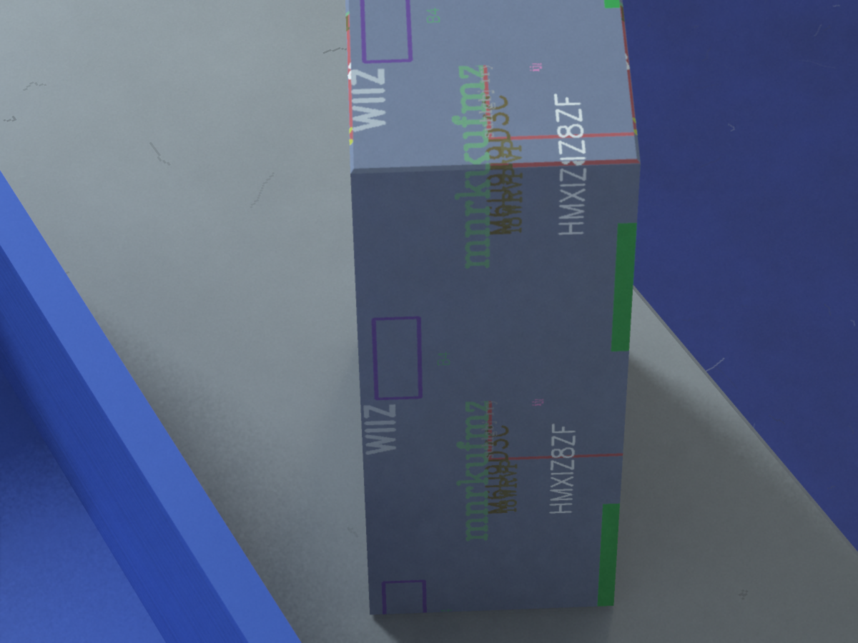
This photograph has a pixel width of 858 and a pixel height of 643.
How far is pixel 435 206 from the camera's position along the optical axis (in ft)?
2.276

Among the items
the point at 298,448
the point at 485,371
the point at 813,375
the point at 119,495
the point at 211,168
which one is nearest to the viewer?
the point at 485,371

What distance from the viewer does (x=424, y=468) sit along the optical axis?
0.767 m

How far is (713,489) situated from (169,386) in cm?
15.3

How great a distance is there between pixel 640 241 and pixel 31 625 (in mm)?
1093

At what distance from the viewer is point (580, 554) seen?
2.616 ft

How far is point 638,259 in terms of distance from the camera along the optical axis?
186.2 cm

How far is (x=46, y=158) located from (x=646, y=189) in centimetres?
100.7

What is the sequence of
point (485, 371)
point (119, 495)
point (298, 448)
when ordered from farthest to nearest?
point (298, 448) > point (119, 495) > point (485, 371)

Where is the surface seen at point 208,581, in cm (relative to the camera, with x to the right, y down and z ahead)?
(-5.2, 6.1, 73.3)

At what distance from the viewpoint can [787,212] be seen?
1885 millimetres

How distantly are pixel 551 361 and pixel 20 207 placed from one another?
0.157 metres

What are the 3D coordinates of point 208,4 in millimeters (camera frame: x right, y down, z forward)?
(-68, -98, 963)

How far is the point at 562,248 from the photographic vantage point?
2.317ft

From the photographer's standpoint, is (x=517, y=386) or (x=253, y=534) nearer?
(x=517, y=386)

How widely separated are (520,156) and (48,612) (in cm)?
20.7

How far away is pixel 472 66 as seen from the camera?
0.704 metres

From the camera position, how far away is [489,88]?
700mm

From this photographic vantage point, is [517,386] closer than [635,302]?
Yes

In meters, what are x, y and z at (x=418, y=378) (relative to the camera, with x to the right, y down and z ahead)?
(-0.002, 0.014, 0.740)

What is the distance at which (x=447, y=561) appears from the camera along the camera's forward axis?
0.797m

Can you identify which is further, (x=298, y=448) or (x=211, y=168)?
(x=211, y=168)

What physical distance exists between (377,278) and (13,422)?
0.586 feet
